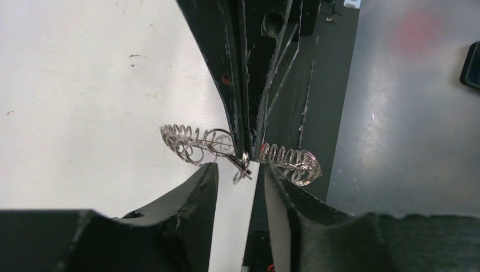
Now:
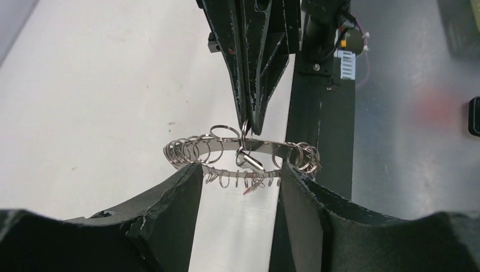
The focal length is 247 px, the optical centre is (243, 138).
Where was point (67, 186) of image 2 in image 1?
[7, 135]
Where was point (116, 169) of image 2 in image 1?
[69, 114]
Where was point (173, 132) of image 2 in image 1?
[137, 67]
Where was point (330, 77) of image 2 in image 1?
[331, 2]
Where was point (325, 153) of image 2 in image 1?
[317, 99]
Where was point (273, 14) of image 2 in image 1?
moved
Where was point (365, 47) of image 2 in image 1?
out of view
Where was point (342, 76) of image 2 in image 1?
[345, 3]
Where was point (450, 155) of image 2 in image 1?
[435, 105]
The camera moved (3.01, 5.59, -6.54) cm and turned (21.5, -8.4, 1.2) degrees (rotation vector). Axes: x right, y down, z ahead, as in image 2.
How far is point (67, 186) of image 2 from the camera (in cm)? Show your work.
Match in image 1: (7, 135)
Lens distortion: small
With the camera's turn undone = (7, 135) rotated by (-21.5, 8.4, -1.2) degrees = (56, 231)
Parallax in y = 231 - 186 = 45 px
Pixels from centre = 231 - 138 = 93 px
Depth = (focal length * move down - pixels from centre * move ahead) / parallax = (247 * 5.59 - 93 * (-6.54)) / 45 = (1380.73 - (-608.22)) / 45 = 1988.95 / 45 = 44.2 cm
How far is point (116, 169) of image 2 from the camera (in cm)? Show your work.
Match in image 1: (69, 114)
Lens distortion: small
With the camera's turn undone = (69, 114) rotated by (-21.5, 8.4, -1.2) degrees = (114, 210)
Parallax in y = 210 - 169 = 41 px
Pixels from centre = 210 - 138 = 72 px
Depth = (focal length * move down - pixels from centre * move ahead) / parallax = (247 * 5.59 - 72 * (-6.54)) / 41 = (1380.73 - (-470.88)) / 41 = 1851.61 / 41 = 45.2 cm
